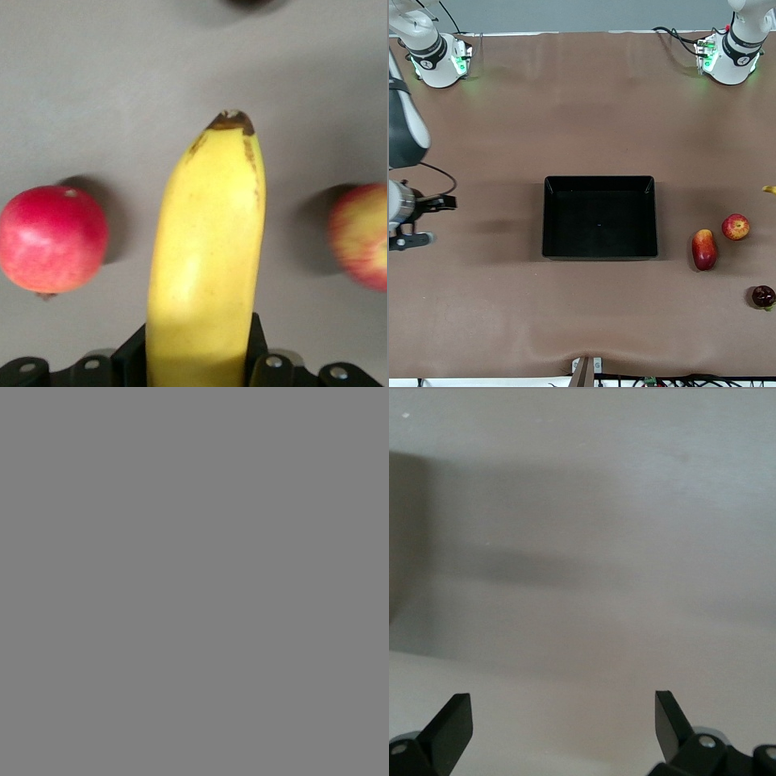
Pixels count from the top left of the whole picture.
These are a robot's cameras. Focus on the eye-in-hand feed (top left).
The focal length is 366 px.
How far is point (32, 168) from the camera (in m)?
0.295
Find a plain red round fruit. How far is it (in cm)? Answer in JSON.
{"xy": [51, 238], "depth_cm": 24.2}
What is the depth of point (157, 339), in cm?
13.0
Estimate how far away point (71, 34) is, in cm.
26.6
